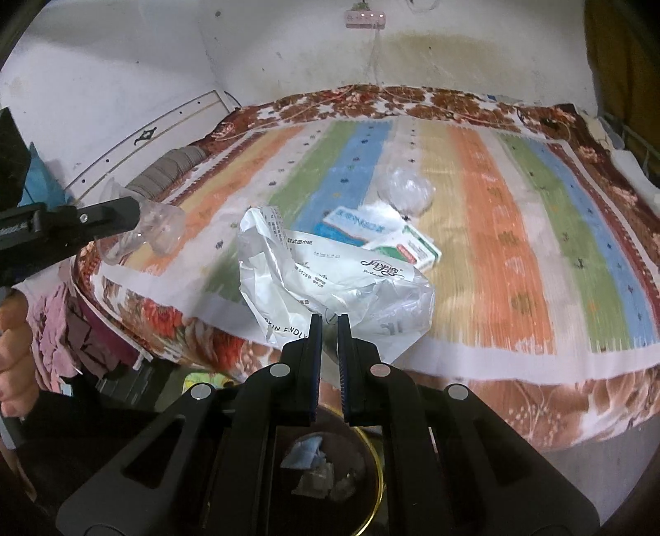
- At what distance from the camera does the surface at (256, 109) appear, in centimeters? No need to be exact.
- Estimated at 120 cm.
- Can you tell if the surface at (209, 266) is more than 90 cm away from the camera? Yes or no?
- No
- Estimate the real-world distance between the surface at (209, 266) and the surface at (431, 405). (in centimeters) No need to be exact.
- Approximately 44 cm.
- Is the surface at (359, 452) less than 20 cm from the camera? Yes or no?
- No
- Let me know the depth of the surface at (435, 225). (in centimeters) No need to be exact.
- 40 cm from the camera.
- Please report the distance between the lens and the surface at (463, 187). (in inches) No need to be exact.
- Somewhere near 18 in.
